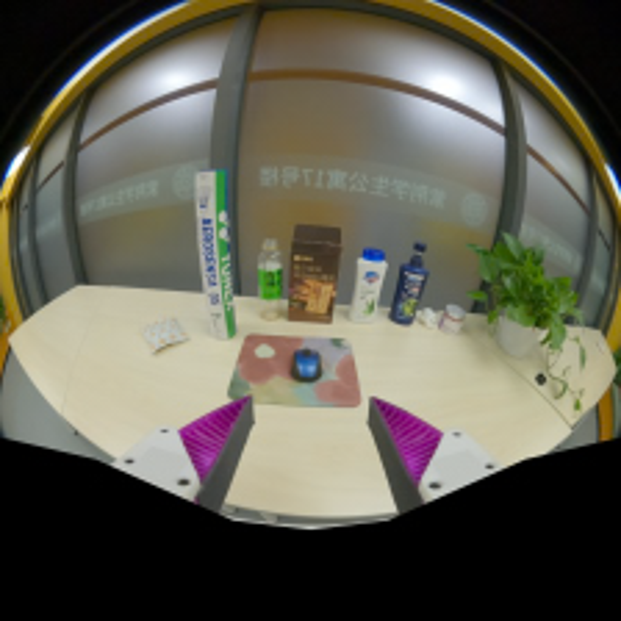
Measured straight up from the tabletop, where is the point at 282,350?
approx. 0.0 centimetres
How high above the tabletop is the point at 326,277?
approx. 13.6 centimetres
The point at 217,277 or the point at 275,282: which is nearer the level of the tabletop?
the point at 275,282
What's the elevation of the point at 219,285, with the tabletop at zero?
approx. 15.0 centimetres
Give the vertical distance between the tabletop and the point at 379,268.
approx. 16.7 centimetres
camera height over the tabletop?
approx. 36.8 centimetres
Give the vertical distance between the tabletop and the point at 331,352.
approx. 0.0 centimetres
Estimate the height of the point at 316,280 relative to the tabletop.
approx. 12.8 centimetres
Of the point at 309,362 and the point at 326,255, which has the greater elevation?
the point at 326,255
